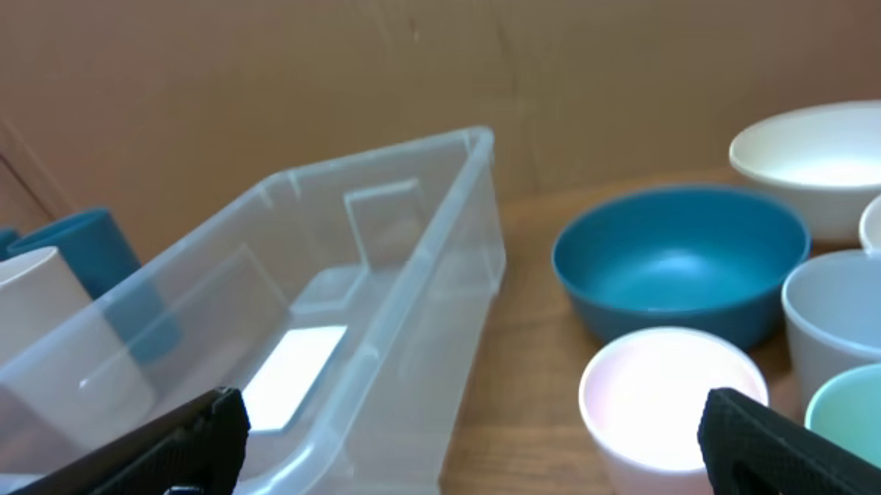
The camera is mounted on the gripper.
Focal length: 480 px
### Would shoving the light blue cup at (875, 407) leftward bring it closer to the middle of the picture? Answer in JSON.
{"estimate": "yes"}

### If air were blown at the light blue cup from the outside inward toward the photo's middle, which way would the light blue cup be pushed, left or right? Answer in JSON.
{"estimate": "left"}

